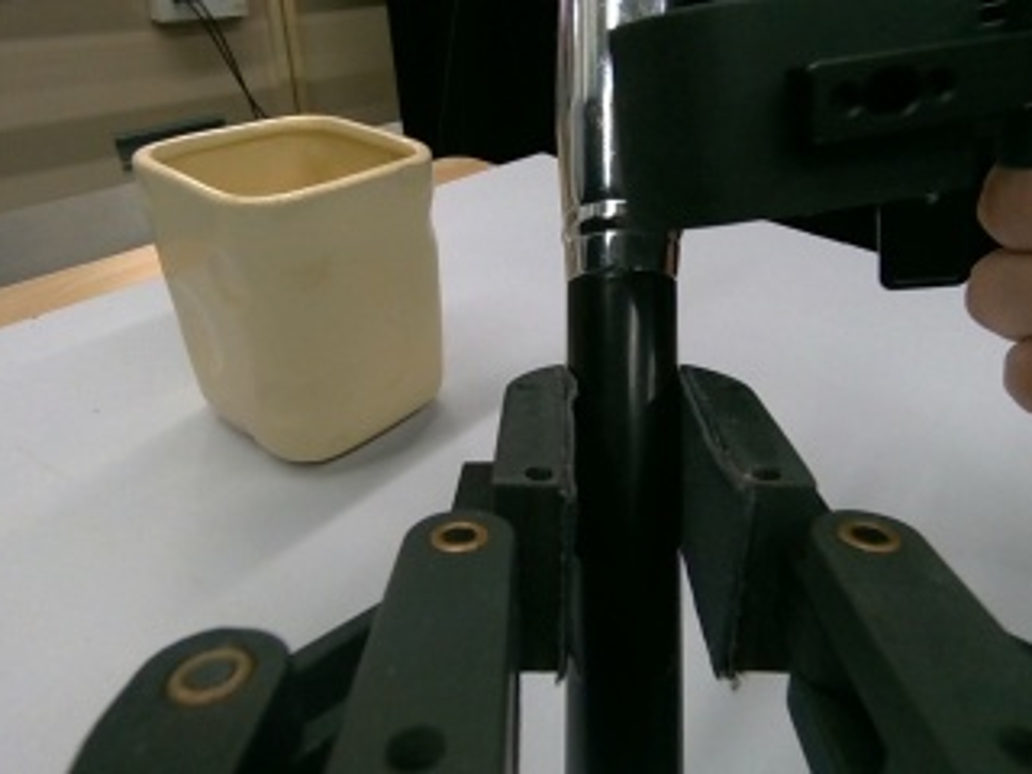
Input: Judging by the image, how wide do you think the cream square cup at 288,201 is?
Output: 95 mm.
Input: How long is it, the cream square cup at 288,201?
Output: 134 mm.
Input: What's the range from the camera to the cream square cup at 288,201?
Output: 209 mm.
